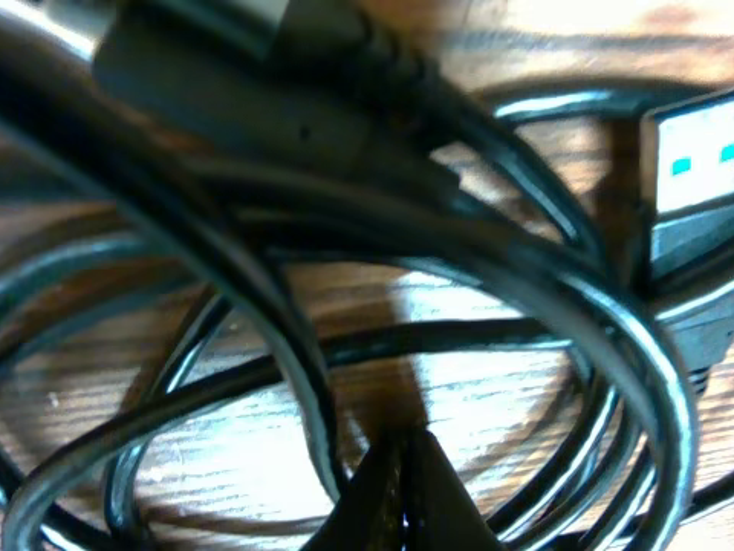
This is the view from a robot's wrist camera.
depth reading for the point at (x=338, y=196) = 5.5 centimeters
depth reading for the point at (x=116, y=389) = 8.1 centimeters
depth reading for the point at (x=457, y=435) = 9.6 centimeters
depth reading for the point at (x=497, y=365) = 8.7 centimeters
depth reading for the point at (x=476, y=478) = 10.4 centimeters
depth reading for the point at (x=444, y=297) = 7.8 centimeters
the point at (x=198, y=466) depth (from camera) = 9.2 centimeters
